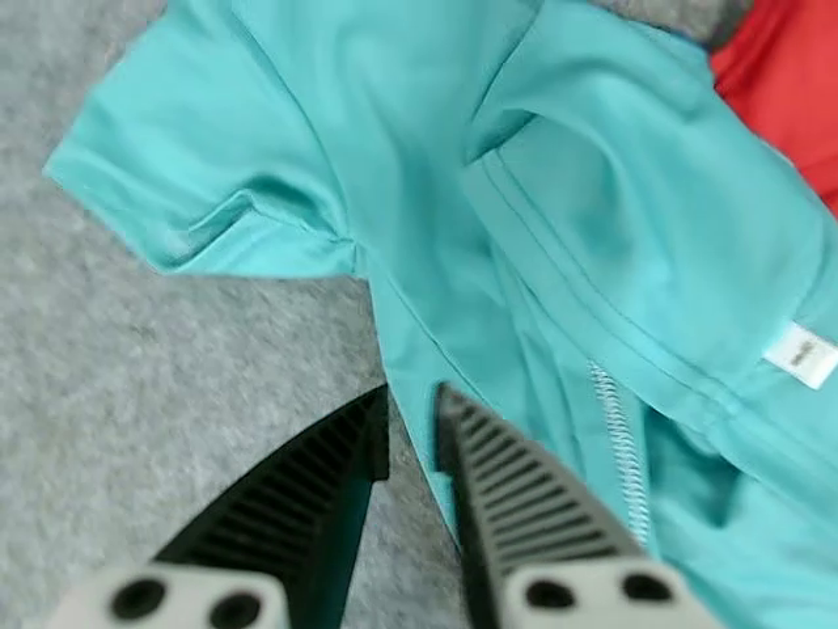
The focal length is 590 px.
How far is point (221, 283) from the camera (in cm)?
21.0
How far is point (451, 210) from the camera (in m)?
0.21
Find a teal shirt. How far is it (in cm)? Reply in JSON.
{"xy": [557, 212], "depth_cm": 19.4}
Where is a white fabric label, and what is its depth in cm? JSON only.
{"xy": [807, 357], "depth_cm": 17.8}
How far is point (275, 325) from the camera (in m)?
0.21
